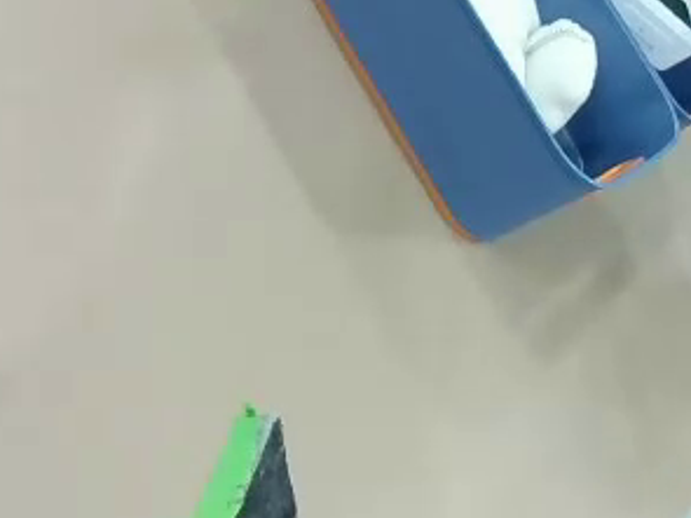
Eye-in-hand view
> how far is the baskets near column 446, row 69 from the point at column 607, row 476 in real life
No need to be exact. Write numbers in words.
Twenty-seven centimetres
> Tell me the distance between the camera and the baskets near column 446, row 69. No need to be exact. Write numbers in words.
Forty-seven centimetres
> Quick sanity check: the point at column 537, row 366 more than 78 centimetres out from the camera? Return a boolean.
False
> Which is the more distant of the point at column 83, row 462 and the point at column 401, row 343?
The point at column 401, row 343
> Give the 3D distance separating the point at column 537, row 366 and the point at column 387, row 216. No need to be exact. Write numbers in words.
Thirteen centimetres
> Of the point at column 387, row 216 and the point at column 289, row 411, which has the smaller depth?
The point at column 289, row 411
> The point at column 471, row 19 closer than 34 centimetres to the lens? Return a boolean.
False
